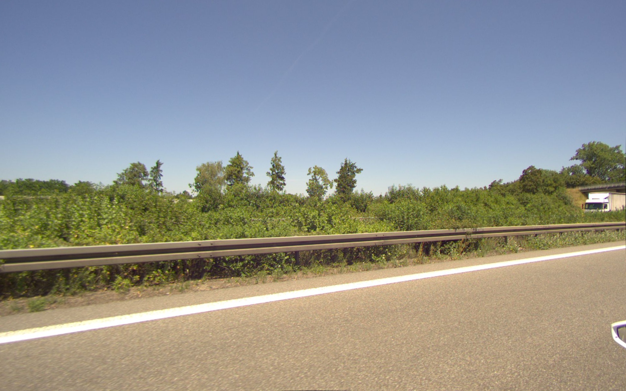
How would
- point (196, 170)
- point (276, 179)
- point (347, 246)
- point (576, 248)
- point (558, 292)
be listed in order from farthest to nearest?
point (196, 170) > point (276, 179) > point (576, 248) > point (347, 246) > point (558, 292)

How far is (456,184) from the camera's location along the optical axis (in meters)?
49.8

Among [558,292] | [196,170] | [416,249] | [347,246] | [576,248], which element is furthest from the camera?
[196,170]

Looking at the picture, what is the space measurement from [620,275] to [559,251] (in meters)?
3.04

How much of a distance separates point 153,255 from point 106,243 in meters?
0.69

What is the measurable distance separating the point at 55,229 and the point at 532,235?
13377mm

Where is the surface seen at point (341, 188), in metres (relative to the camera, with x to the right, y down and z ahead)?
(4.71, -1.64, 58.20)

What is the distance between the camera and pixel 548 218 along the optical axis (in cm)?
1295

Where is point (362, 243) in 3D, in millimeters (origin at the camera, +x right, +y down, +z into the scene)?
(1084, 1016, 7462)

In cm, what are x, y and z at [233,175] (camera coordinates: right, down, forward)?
(-1590, -427, 6238)

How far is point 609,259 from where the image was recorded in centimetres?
840

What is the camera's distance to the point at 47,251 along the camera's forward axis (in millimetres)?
4509

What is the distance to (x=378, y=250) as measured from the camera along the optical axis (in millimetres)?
8097

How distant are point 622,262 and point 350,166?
2070 inches

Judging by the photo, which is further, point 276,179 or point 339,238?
point 276,179

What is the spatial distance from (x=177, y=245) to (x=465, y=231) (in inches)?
310

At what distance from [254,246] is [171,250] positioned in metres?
1.45

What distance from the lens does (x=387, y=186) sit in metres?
47.3

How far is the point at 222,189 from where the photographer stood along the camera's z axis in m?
34.1

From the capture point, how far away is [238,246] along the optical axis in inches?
238

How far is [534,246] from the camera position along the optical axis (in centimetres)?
1066

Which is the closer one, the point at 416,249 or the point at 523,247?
the point at 416,249

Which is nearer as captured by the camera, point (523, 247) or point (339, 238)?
point (339, 238)
